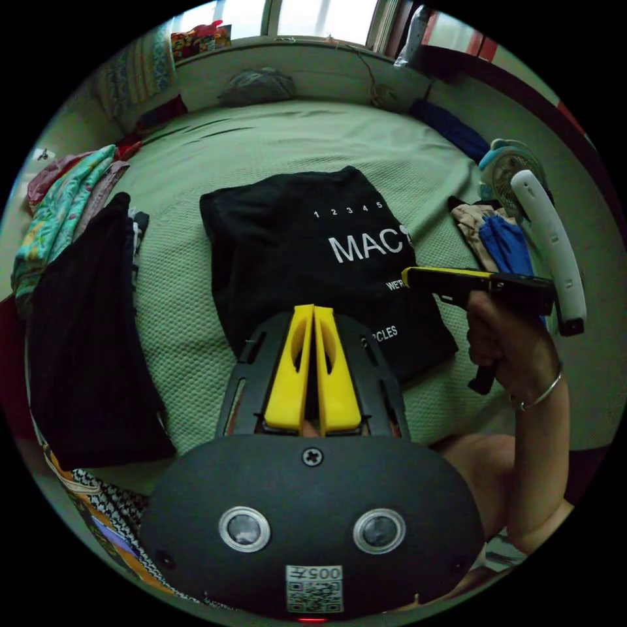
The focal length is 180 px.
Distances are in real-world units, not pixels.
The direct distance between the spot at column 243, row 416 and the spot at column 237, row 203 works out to 8.4 inches.
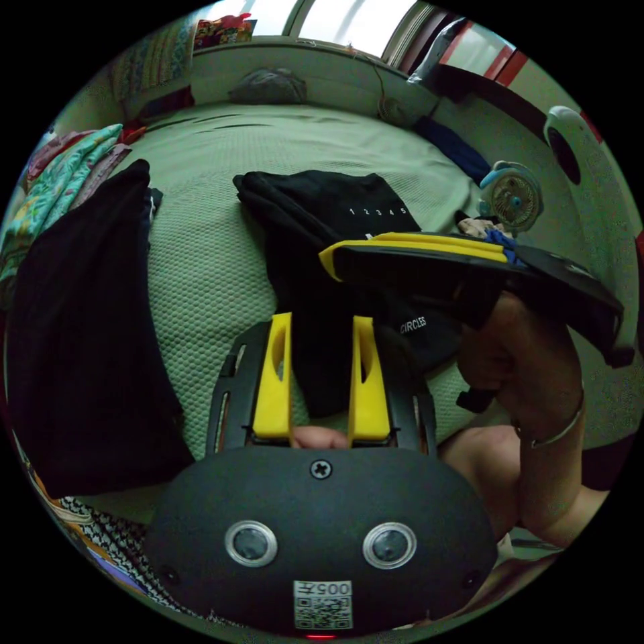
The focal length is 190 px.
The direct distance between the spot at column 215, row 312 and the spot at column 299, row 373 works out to 3.7 inches.
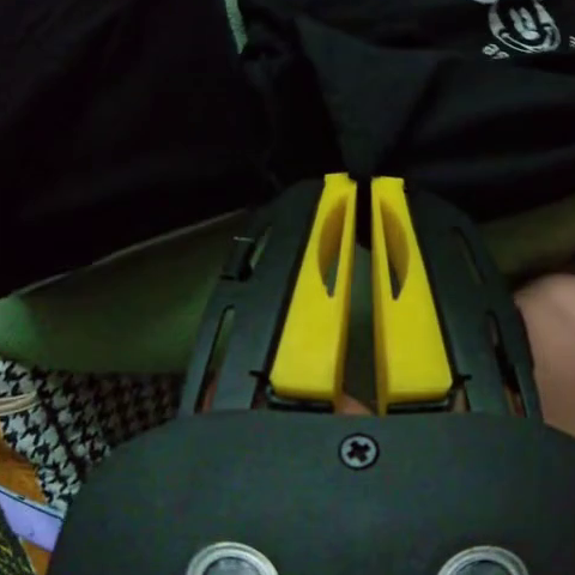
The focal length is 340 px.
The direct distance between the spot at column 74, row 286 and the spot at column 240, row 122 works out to 7.9 inches.
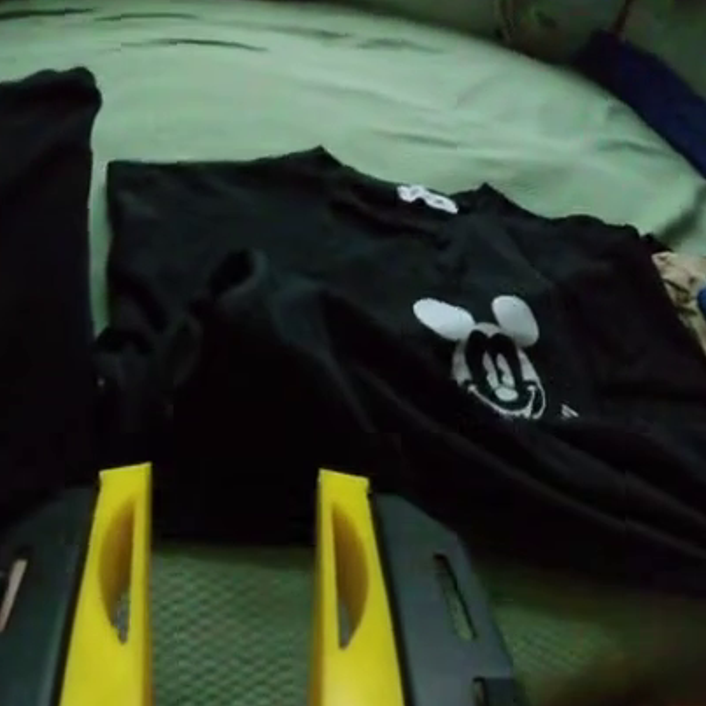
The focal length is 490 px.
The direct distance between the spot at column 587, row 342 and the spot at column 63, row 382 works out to 14.2 inches.
